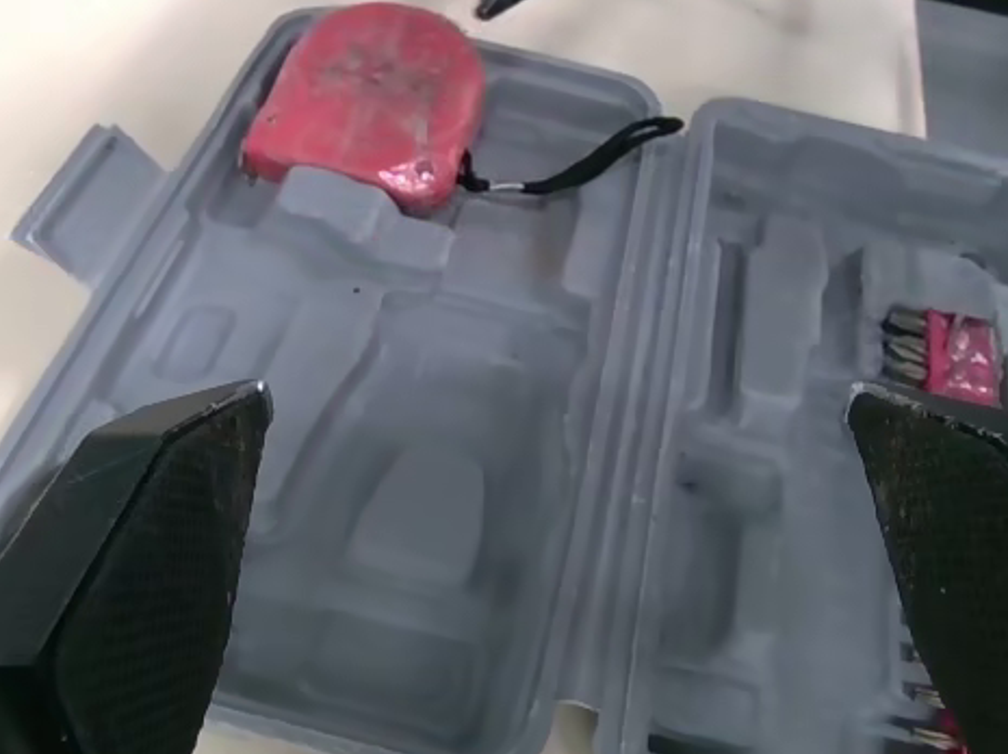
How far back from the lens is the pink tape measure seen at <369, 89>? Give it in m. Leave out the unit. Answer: 0.243
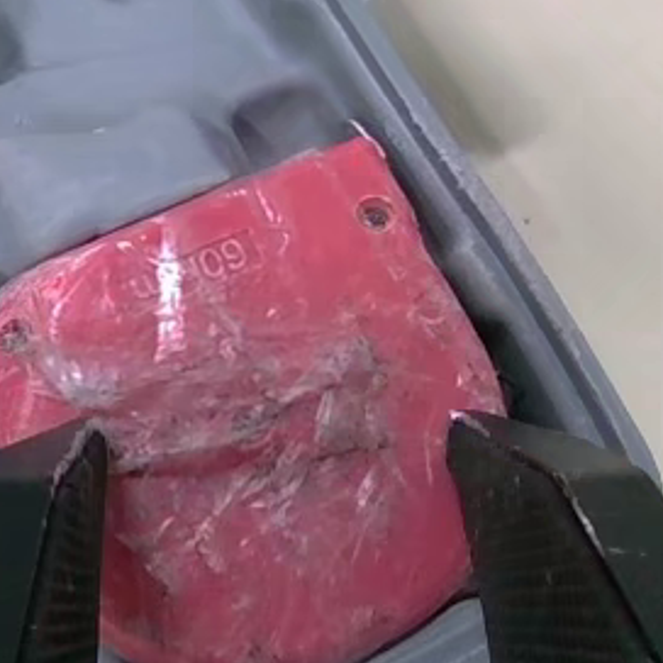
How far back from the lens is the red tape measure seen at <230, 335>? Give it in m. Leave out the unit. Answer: 0.109
